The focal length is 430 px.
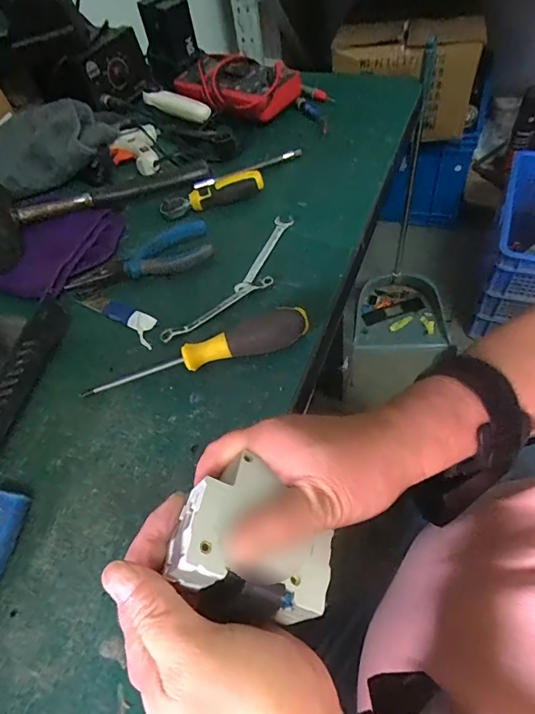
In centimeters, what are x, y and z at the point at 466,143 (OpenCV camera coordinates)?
(65.8, -70.6, 142.3)

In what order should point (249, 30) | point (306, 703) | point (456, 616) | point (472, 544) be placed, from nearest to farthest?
1. point (306, 703)
2. point (456, 616)
3. point (472, 544)
4. point (249, 30)

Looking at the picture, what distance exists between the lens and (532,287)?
1094mm

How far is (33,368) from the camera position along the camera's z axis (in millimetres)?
375

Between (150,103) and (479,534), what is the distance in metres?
0.67

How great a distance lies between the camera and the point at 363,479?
0.22 meters

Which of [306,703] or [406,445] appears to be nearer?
[306,703]

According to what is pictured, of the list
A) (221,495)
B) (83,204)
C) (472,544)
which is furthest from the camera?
(83,204)

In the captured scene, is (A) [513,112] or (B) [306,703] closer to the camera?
(B) [306,703]

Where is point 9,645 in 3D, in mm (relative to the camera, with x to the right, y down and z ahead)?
(-172, 192, 286)

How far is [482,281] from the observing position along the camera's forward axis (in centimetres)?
135.5

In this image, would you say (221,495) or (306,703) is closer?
(306,703)

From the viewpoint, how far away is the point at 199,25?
1.49 metres

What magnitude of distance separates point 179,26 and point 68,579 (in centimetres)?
74.1

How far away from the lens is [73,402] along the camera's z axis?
380 mm

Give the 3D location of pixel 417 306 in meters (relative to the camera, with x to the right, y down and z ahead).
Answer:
(0.497, -0.168, 1.428)

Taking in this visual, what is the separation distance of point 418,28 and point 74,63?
1.08 meters

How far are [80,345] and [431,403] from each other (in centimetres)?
33.1

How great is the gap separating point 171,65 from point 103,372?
0.56 meters

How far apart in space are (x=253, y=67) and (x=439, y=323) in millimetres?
950

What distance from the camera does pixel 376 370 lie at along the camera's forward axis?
1.33m

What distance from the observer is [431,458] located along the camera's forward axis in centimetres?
23.0

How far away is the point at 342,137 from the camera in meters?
0.57
